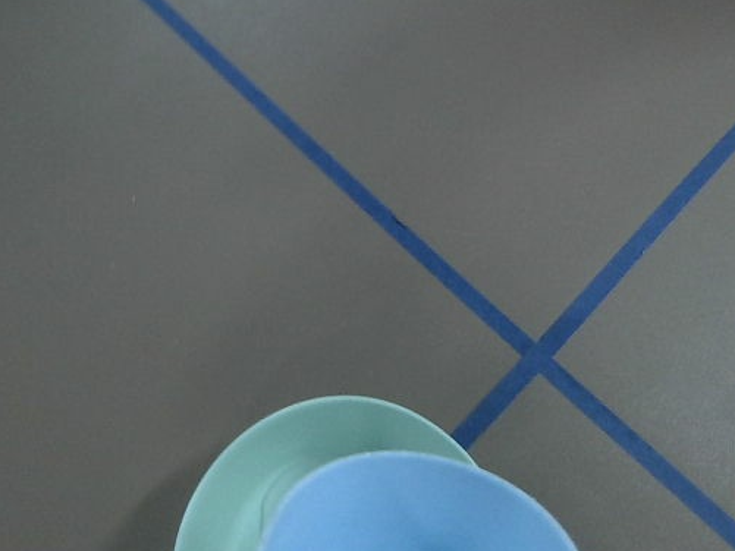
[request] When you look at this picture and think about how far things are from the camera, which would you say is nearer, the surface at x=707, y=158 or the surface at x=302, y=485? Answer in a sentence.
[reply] It's the surface at x=302, y=485.
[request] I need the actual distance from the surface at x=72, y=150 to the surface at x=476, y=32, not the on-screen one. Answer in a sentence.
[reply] They're about 24.4 centimeters apart.
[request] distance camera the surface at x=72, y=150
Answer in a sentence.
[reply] The depth is 35.4 centimeters.
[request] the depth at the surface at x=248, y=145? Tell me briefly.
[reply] Estimated at 36.3 centimeters.
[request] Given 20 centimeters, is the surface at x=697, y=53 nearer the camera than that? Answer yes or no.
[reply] No
